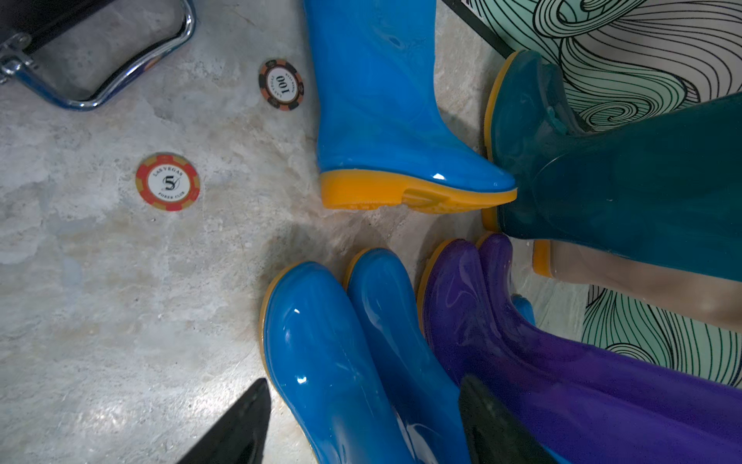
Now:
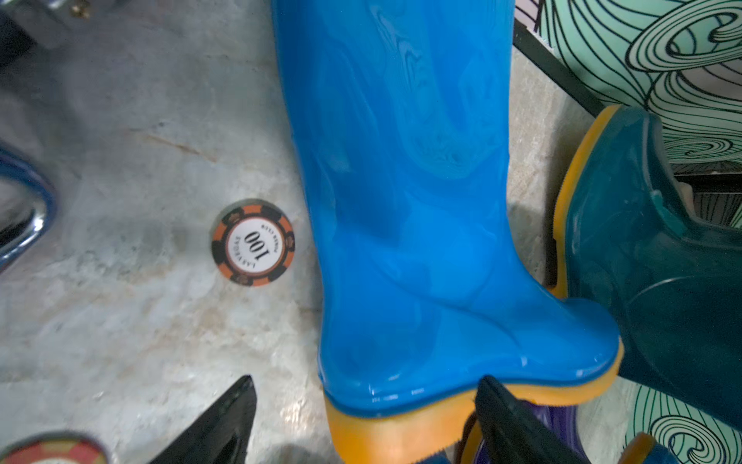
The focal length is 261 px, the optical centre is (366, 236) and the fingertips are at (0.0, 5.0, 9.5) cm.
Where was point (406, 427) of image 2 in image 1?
[365, 178]
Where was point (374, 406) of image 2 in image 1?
[347, 161]
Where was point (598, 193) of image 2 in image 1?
[510, 107]
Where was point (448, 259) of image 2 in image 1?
[393, 100]
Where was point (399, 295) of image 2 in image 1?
[363, 110]
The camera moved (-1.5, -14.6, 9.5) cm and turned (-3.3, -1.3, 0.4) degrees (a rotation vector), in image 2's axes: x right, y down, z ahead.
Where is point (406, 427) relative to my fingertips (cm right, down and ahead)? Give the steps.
In image 1: (365, 178)
Lens distortion: small
Without the rotation = (365, 178) rotated by (3.3, 1.3, -0.4) degrees = (370, 162)
Parallax in y = 162 − 427 = -265 px
Pixels from centre = 162 − 236 = -74 px
Depth = (focal length × move down − pixels from centre × move ahead) ÷ parallax = (261 × (-14.6) − (-74) × 9.5) ÷ (-265) = (-3810.6 − (-703)) ÷ (-265) = -3107.6 ÷ (-265) = 11.7 cm
Right of the camera ≈ 1.8 cm
Down from the camera ≈ 8.0 cm
From the fingertips = (right, down, depth) − fingertips = (1.8, 8.0, 11.7) − (0.0, 5.0, 9.5) = (1.8, 3.0, 2.2) cm
Between the fingers? no
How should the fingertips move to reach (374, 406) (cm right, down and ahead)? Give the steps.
In image 1: (347, 161)
Lens distortion: small
Without the rotation = (347, 161) rotated by (3.3, 1.3, -0.4) degrees = (352, 145)
Parallax in y = 145 − 406 = -261 px
Pixels from centre = 145 − 236 = -91 px
Depth = (focal length × move down − pixels from centre × move ahead) ÷ parallax = (261 × (-14.6) − (-91) × 9.5) ÷ (-261) = (-3810.6 − (-864.5)) ÷ (-261) = -2946.1 ÷ (-261) = 11.3 cm
Right of the camera ≈ 0.4 cm
Down from the camera ≈ 6.9 cm
From the fingertips = (right, down, depth) − fingertips = (0.4, 6.9, 11.3) − (0.0, 5.0, 9.5) = (0.4, 1.9, 1.8) cm
Between the fingers? no
